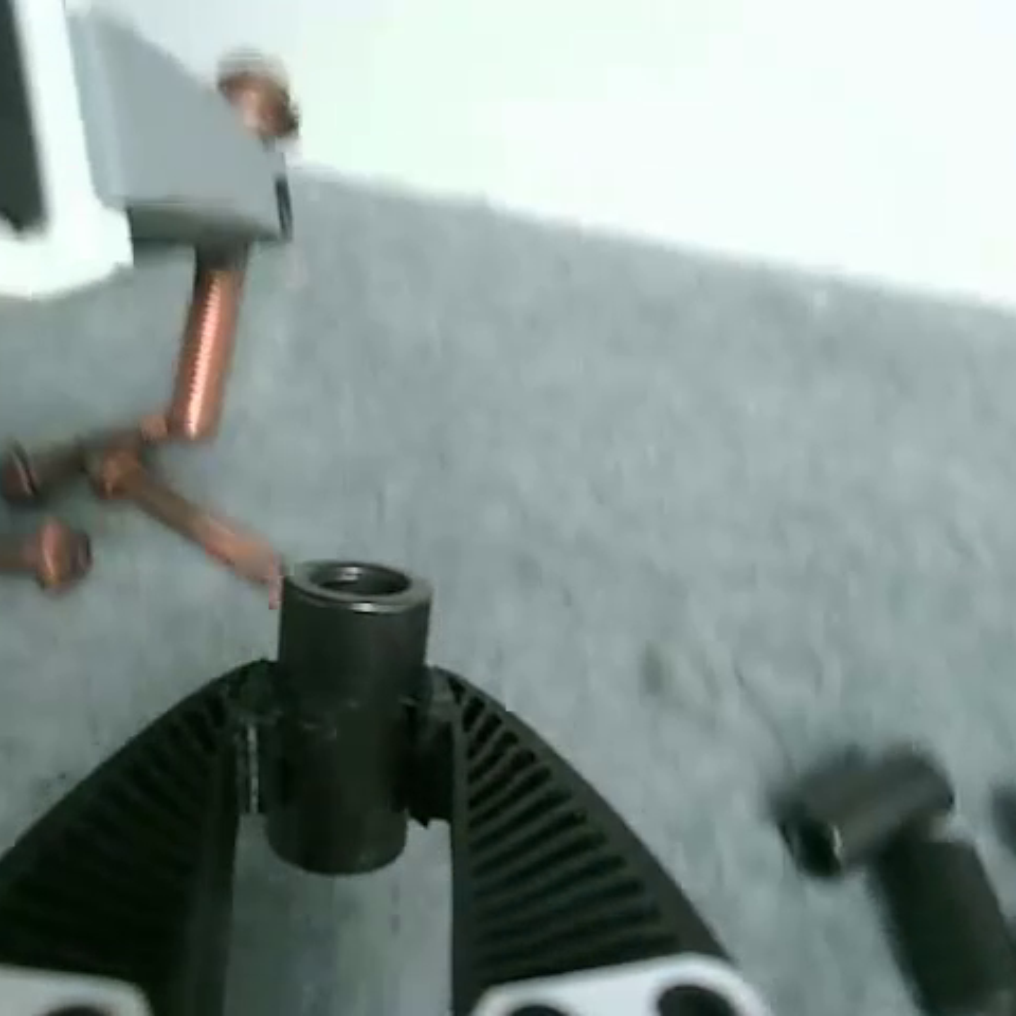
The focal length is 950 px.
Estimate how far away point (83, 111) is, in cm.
11.9
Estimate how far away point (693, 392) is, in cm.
34.5
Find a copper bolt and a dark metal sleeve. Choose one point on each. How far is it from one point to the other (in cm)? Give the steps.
Copper bolt: pixel (53, 555), depth ≈ 26.5 cm
Dark metal sleeve: pixel (350, 676), depth ≈ 11.3 cm
Gap across the image ≈ 8.9 cm
Depth gap = 26.5 - 11.3 = 15.2 cm
Straight-line distance = sqrt(gap across the image^2 + depth gap^2) = sqrt(8.9^2 + 15.2^2) = 17.6 cm
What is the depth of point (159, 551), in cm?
28.4
